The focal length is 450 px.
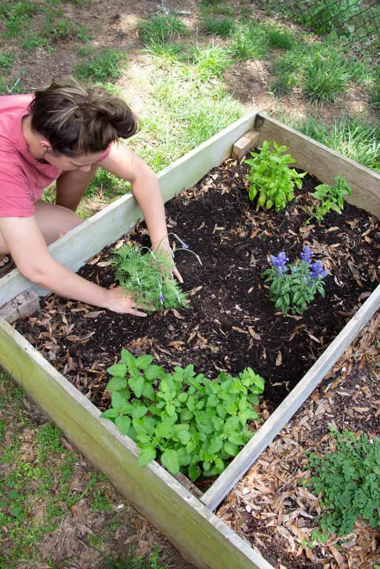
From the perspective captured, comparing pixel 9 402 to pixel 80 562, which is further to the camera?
pixel 9 402

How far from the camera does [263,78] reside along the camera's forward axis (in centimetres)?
455

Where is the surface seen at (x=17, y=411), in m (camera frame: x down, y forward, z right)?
(0.70, 2.50, -0.95)

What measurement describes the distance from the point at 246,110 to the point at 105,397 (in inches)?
121

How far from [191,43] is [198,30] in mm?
320

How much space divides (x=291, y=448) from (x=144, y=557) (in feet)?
2.86

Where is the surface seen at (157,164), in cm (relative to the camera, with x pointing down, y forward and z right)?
(-95, 358, -26)

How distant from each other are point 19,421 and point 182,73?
11.3ft

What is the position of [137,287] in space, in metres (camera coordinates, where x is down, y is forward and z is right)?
(0.02, 2.42, -0.28)

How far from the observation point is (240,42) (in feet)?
15.2

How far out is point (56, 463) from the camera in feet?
7.72

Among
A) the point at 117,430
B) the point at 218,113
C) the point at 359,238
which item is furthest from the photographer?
the point at 218,113

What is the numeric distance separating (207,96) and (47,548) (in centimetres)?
373

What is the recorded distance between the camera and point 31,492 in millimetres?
2266

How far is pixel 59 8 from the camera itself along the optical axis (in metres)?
4.83

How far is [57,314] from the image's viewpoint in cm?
244

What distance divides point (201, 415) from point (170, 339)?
24.5 inches

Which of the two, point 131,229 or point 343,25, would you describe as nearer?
point 131,229

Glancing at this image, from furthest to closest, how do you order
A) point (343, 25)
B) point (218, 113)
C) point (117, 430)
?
point (343, 25) > point (218, 113) > point (117, 430)

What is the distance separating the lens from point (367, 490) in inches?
83.8

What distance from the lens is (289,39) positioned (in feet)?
15.9

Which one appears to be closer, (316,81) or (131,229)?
(131,229)

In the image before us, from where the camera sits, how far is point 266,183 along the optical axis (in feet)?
9.52
